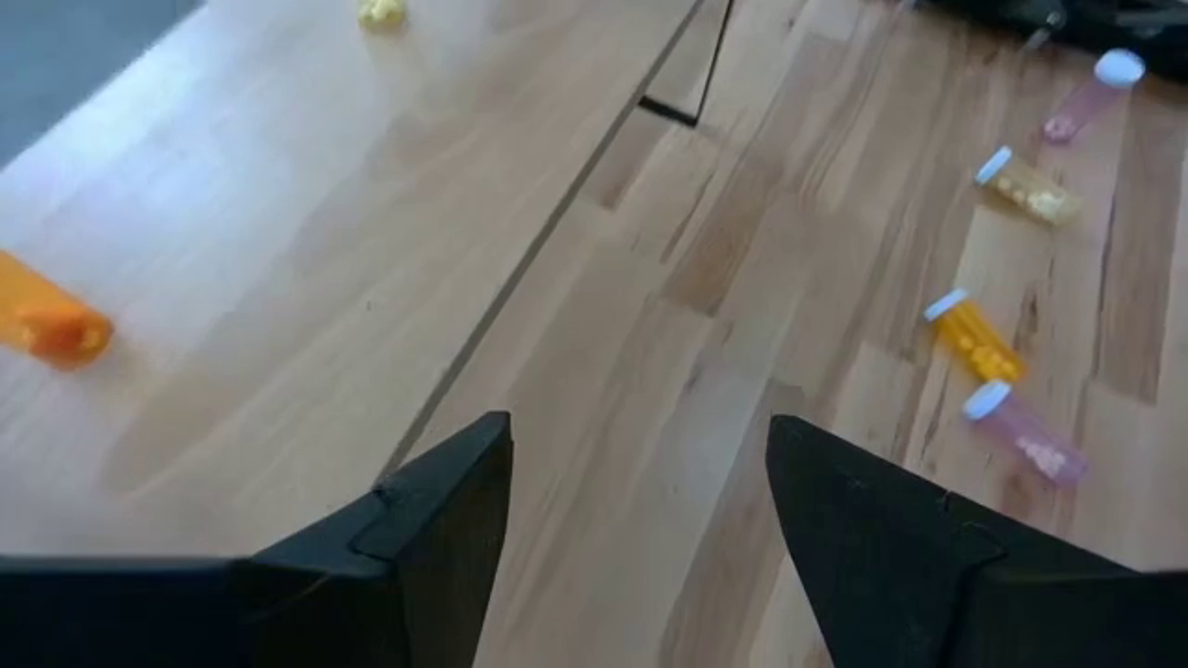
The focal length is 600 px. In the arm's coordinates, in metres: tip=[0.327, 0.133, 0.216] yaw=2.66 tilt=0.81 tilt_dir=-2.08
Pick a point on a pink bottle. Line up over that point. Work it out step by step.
Pink bottle: at (995, 411)
Going straight down, the gripper lands at: (607, 568)
Gap right in the image: about 0.229 m
Gap up in the image: about 0.087 m
Image right, in the arm's axes = (cos(yaw), sin(yaw)) = (cos(2.66), sin(2.66)) = (-0.886, 0.463)
Image up, in the arm's axes = (-sin(yaw), cos(yaw)) = (-0.463, -0.886)
Move = gap right * image right + gap up * image up = 0.229 * (-0.886, 0.463) + 0.087 * (-0.463, -0.886) = (-0.243, 0.029) m
Goal = tip + move = (0.327, 0.133) + (-0.243, 0.029) = (0.084, 0.162) m
Distance to move = sqrt((-0.243)^2 + 0.029^2) = 0.245 m
Lined up before the move (within 0.02 m)? 0.245 >= 0.02, so no
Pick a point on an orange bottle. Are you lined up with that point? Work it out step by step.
Orange bottle: at (51, 325)
Going straight down, the gripper lands at: (607, 568)
Gap right in the image: about -0.179 m
Gap up in the image: about 0.054 m
Image right, in the arm's axes = (cos(yaw), sin(yaw)) = (cos(2.66), sin(2.66)) = (-0.886, 0.463)
Image up, in the arm's axes = (-sin(yaw), cos(yaw)) = (-0.463, -0.886)
Move = gap right * image right + gap up * image up = -0.179 * (-0.886, 0.463) + 0.054 * (-0.463, -0.886) = (0.134, -0.131) m
Goal = tip + move = (0.327, 0.133) + (0.134, -0.131) = (0.461, 0.002) m
Distance to move = sqrt(0.134^2 + (-0.131)^2) = 0.187 m
Lined up (within 0.02 m)? 0.187 >= 0.02, so no
